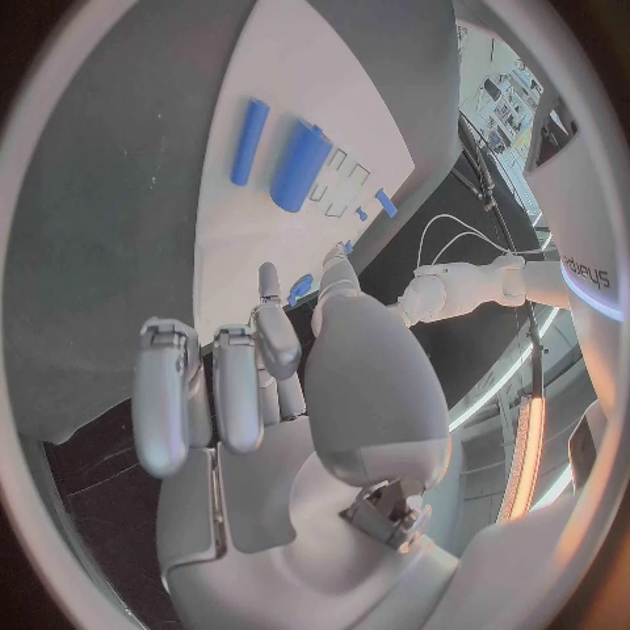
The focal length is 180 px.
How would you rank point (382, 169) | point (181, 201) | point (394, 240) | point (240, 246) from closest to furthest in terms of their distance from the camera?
point (181, 201)
point (240, 246)
point (382, 169)
point (394, 240)

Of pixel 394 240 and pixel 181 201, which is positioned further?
pixel 394 240

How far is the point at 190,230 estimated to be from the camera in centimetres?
13.1

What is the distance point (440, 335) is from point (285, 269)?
0.91 metres

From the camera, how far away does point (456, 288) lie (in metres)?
0.33

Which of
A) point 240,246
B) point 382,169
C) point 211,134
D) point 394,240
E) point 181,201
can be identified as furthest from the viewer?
point 394,240

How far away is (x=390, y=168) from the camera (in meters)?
0.24

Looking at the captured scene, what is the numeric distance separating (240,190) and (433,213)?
765mm

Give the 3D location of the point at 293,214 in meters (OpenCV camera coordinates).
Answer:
(-0.019, -0.098, 0.204)

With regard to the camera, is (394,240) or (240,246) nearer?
(240,246)

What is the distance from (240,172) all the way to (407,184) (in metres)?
0.41

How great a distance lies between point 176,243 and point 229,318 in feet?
0.60

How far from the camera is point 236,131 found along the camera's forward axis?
0.09 m

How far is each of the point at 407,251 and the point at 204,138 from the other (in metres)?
0.77

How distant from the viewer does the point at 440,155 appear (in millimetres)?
318

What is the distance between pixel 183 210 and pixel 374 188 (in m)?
0.29

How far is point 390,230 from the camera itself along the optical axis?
1.868 ft

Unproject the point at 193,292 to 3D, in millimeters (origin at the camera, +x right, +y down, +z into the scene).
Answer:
(-139, -21, 187)

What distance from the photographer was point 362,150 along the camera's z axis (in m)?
0.18

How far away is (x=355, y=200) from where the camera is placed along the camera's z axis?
0.26m

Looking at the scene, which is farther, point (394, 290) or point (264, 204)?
point (394, 290)

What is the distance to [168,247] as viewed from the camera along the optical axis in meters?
0.12

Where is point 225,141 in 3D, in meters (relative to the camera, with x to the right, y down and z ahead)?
(-0.057, -0.095, 0.091)
